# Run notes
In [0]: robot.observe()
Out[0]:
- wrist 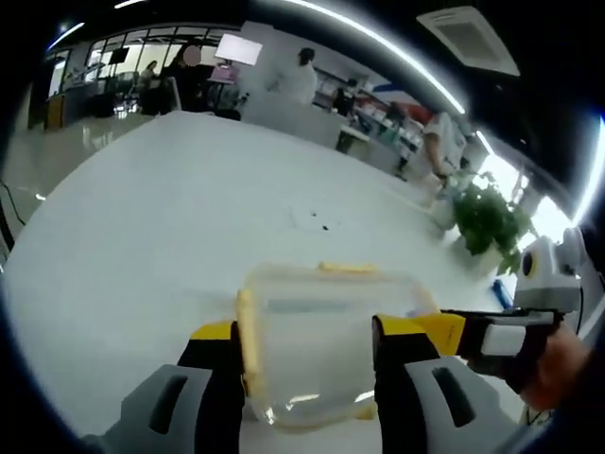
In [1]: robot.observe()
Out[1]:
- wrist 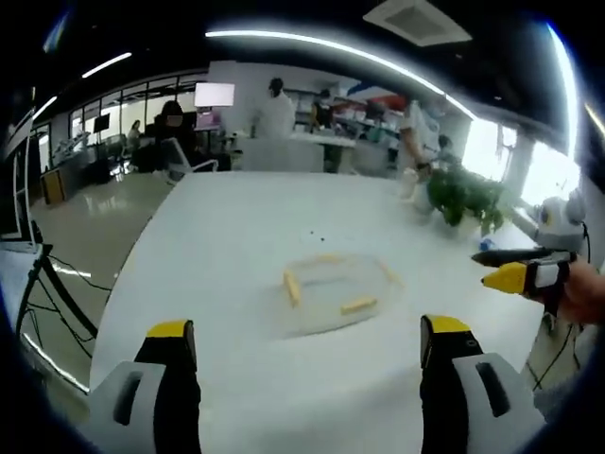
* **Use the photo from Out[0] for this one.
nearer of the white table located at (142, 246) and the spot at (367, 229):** The white table located at (142, 246)
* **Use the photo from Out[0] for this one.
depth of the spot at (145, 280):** 14.1 centimetres
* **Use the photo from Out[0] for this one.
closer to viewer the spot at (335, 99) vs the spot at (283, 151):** The spot at (283, 151)
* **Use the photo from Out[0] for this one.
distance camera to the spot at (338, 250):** 29.8 centimetres
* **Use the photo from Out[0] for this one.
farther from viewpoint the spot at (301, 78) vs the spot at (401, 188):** The spot at (301, 78)
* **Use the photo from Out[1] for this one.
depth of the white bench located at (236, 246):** 45.4 centimetres
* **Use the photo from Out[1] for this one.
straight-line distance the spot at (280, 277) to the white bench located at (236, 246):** 14.2 centimetres
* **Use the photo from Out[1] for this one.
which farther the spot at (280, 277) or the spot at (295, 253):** The spot at (295, 253)
